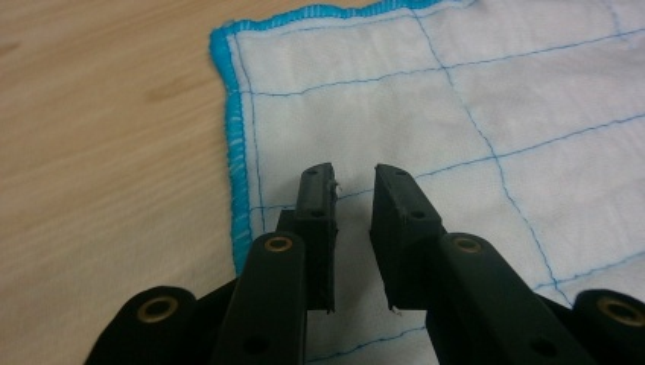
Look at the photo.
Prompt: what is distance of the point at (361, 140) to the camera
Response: 5.0 in from the camera.

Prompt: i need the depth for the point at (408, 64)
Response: About 5.7 in.

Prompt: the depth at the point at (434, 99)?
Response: 5.4 in, roughly.

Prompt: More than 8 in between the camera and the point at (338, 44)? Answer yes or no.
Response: no

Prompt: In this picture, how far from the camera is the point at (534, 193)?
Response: It's about 4.8 in away.

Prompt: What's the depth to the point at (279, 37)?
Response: Its depth is about 5.8 in.

